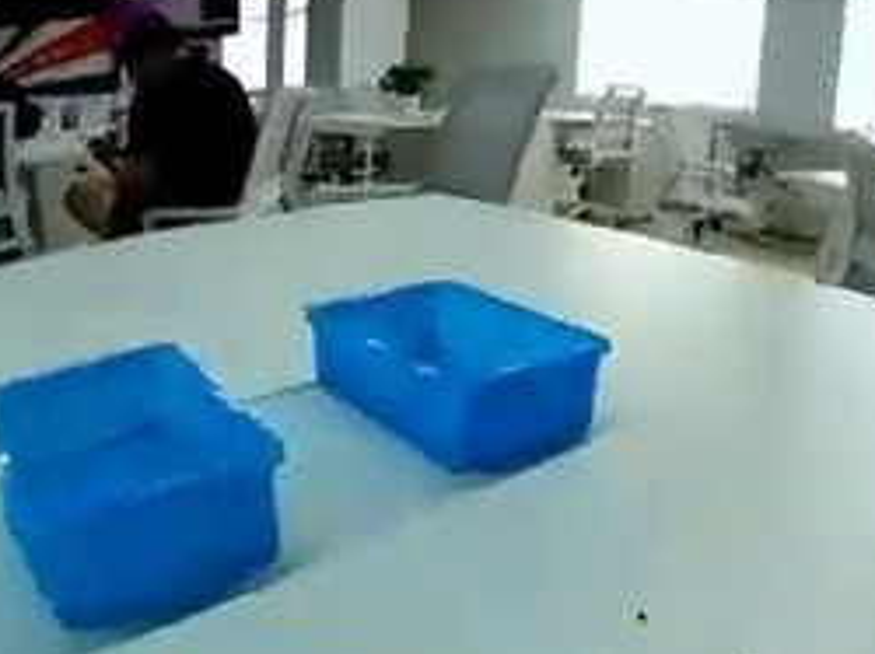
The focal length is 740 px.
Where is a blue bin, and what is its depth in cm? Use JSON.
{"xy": [523, 407], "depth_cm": 39.6}
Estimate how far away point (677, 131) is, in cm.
459.8
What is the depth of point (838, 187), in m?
2.08
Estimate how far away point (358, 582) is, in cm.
29.9
